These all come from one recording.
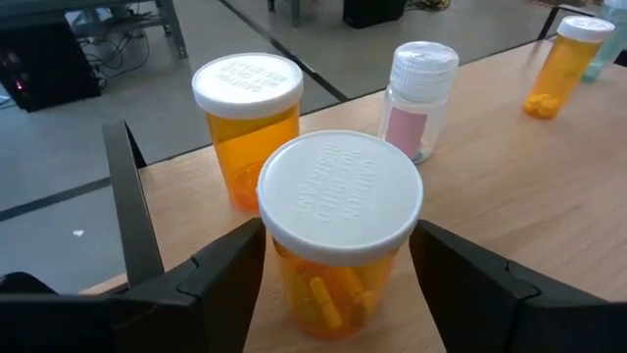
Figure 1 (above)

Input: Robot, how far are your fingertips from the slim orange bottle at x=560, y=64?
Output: around 20 centimeters
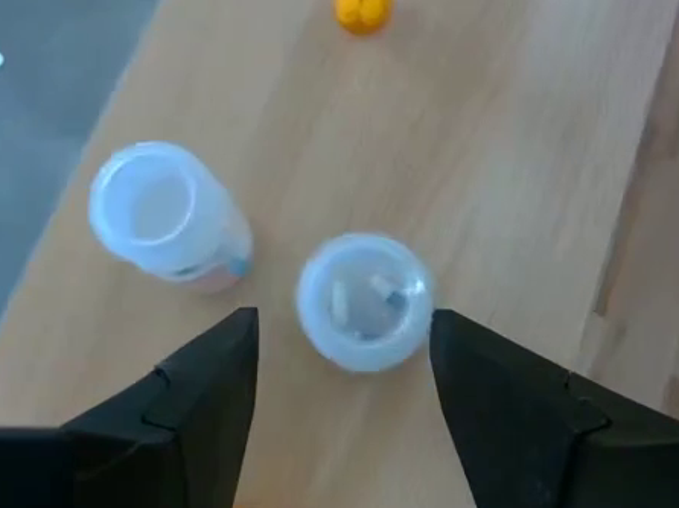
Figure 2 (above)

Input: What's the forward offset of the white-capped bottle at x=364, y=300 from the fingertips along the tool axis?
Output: around 6 centimeters
